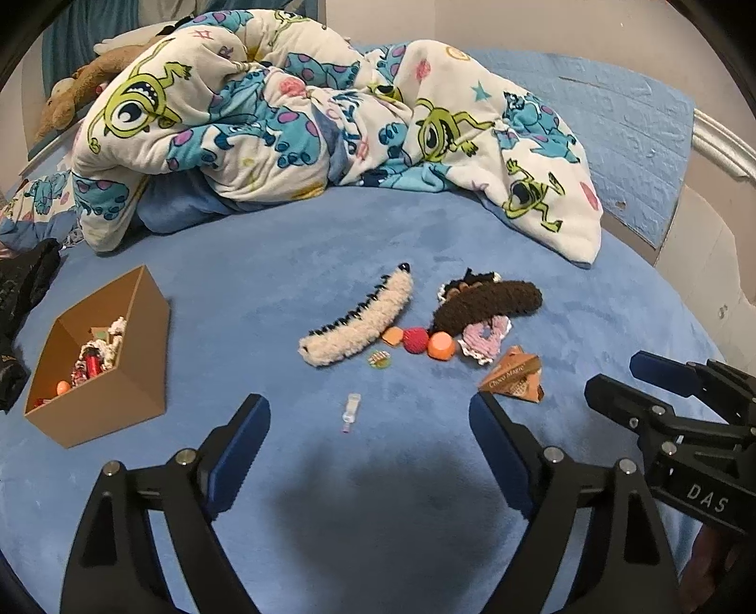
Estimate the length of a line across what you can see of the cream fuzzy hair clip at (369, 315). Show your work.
Physical size ≈ 12.5 cm
Edges: (307, 363), (413, 282)
Size in pixels = sqrt((413 - 307)^2 + (363 - 282)^2) = 133 px
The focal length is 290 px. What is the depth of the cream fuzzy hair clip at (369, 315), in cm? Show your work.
Depth = focal length * physical size / size in pixels = 290 * 12.5 / 133 = 27.3 cm
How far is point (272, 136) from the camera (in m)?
0.46
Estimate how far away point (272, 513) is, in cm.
16.7
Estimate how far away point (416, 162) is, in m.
0.57
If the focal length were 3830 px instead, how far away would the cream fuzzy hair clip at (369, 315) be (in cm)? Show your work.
Depth = focal length * physical size / size in pixels = 3830 * 12.5 / 133 = 360.0 cm
